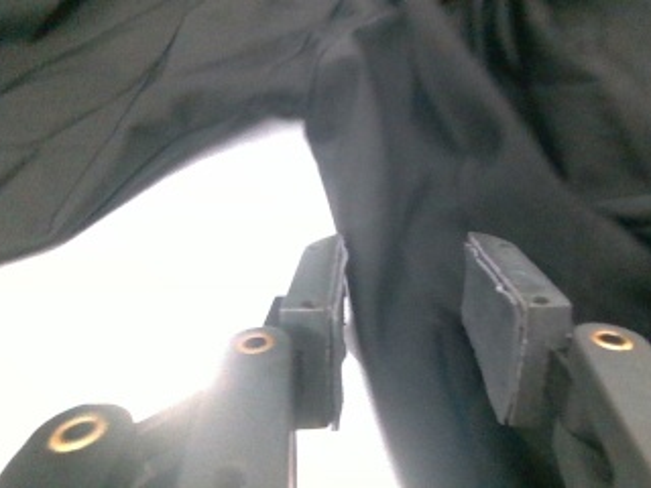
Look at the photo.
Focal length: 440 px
<question>If you measured straight from point (432,192) to point (397,153) with a ruler, what would you get? I need it in inches.</question>
<answer>Approximately 0.8 inches.</answer>
<question>For this image, determine the depth of point (68,267). I need it in inches.</question>
<answer>Approximately 5.8 inches.</answer>
<question>hey which is further back, point (110,151) or point (422,198)</question>
<answer>Point (110,151).</answer>
<question>Quick check: how far is point (293,82) from point (68,267)? I need it in inches.</question>
<answer>Approximately 3.9 inches.</answer>
